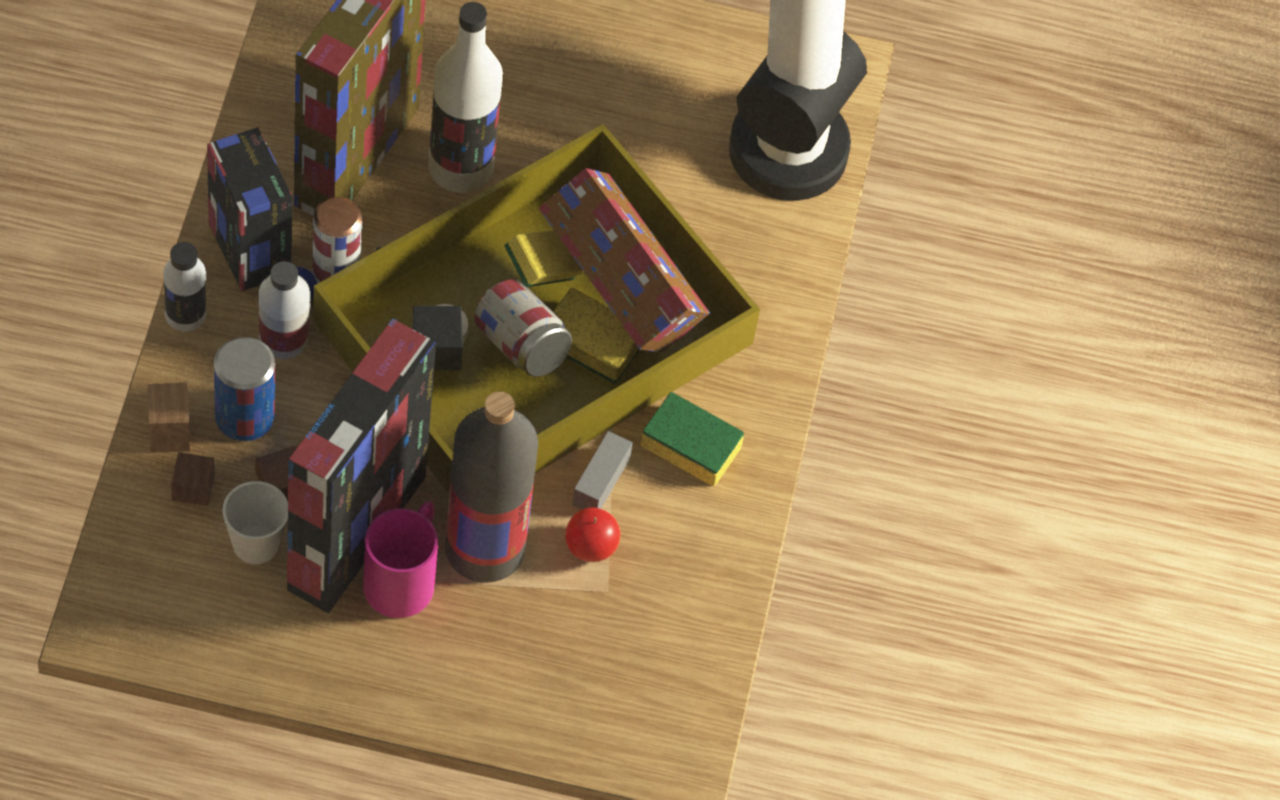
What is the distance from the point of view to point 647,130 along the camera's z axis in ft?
15.079

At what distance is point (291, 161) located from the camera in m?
4.532

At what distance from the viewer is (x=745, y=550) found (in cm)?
432.2

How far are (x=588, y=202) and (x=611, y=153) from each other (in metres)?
0.159

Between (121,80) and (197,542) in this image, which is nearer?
(197,542)

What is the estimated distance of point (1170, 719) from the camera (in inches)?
209.11

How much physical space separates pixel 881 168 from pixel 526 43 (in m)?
1.193

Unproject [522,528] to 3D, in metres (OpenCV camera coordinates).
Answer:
(-0.126, 0.138, 4.207)

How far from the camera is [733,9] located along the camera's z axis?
15.406ft

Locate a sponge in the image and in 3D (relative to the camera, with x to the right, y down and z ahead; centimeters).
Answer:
(542, 258), at (-10.9, -15.9, 439.2)

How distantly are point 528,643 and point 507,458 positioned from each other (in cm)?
27.1

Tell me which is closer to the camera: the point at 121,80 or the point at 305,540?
the point at 305,540

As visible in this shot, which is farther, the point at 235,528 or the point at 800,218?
the point at 800,218

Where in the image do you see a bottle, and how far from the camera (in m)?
[184, 288], 4.328 m

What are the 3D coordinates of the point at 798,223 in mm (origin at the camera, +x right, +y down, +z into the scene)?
(184, -205, 4548)

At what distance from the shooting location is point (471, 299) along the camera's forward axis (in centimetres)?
445.3

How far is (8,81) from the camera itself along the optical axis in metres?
5.680

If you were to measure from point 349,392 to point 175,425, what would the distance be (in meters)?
0.312

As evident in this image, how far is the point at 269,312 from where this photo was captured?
4320 mm
